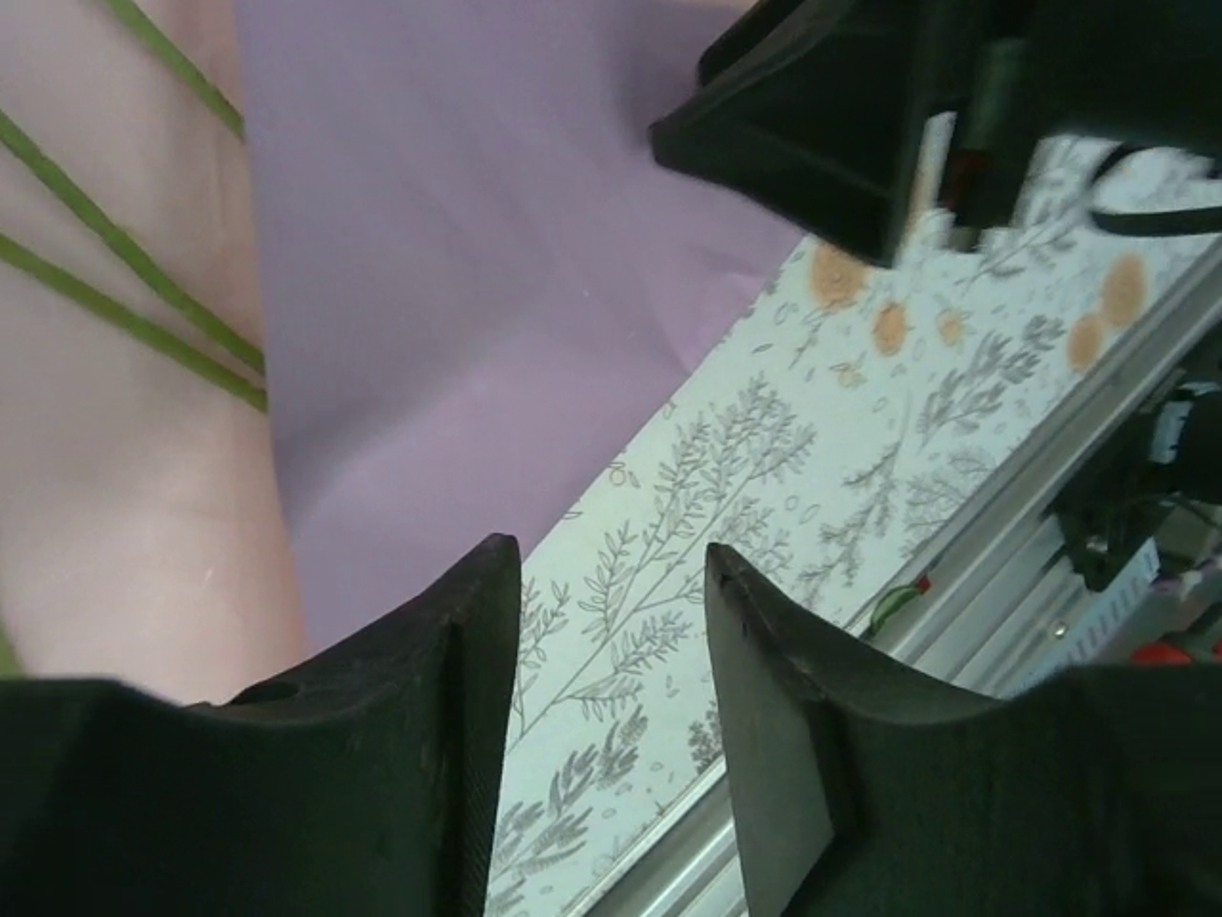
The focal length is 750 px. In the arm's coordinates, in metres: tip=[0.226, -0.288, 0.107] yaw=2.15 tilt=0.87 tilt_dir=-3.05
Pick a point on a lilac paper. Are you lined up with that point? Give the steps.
Lilac paper: at (493, 287)
Where the gripper would land, going straight down: (466, 486)
Error right in the image ≈ 0.009 m
Error up in the image ≈ 0.060 m
Image right, in the arm's axes = (cos(yaw), sin(yaw)) = (cos(2.15), sin(2.15)) = (-0.547, 0.837)
Image up, in the arm's axes = (-sin(yaw), cos(yaw)) = (-0.837, -0.547)
Move = error right × image right + error up × image up = 0.009 × (-0.547, 0.837) + 0.060 × (-0.837, -0.547) = (-0.055, -0.025) m
Goal = tip + move = (0.226, -0.288) + (-0.055, -0.025) = (0.171, -0.313) m
Distance to move = √((-0.055)² + (-0.025)²) = 0.060 m
Lined up (within 0.02 m)? 0.060 ≥ 0.02, so no
